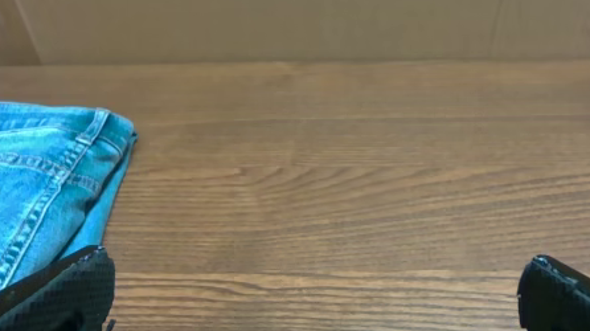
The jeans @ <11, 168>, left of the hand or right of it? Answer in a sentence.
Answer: To line up with the jeans @ <11, 168>, the gripper must shift left.
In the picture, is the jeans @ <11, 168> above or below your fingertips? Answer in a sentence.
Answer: The jeans @ <11, 168> appears above the fingertips in the picture.
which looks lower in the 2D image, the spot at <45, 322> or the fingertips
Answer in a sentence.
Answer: In the 2D image, the spot at <45, 322> appears lower than the fingertips.
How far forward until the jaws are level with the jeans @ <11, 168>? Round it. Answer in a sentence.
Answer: Looking down the gripper's axis, the fingertips are behind the jeans @ <11, 168> by 8 in.
